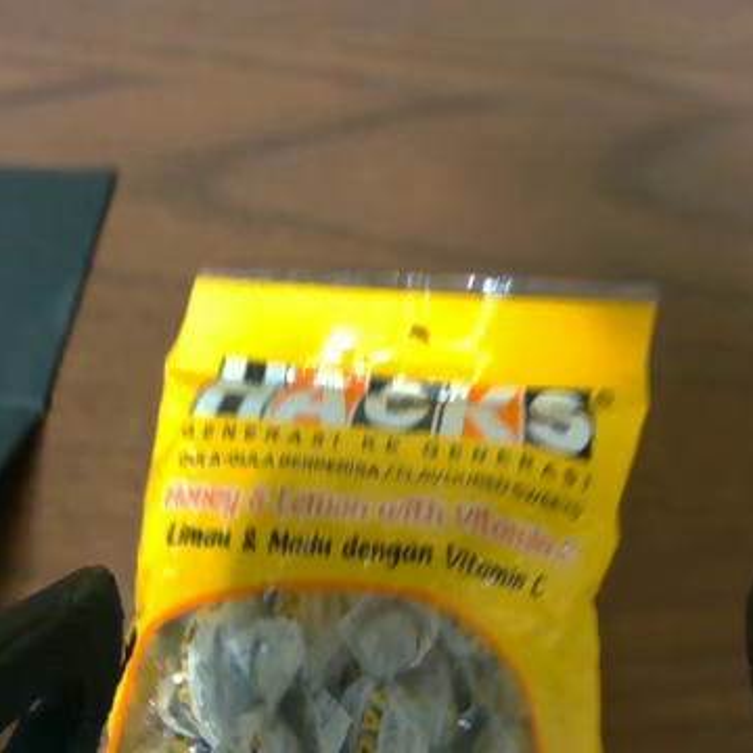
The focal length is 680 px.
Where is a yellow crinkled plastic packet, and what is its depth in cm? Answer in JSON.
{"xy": [400, 419], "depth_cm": 14.6}
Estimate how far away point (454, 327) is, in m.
0.158
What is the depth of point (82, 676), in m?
0.085
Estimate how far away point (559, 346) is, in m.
0.155
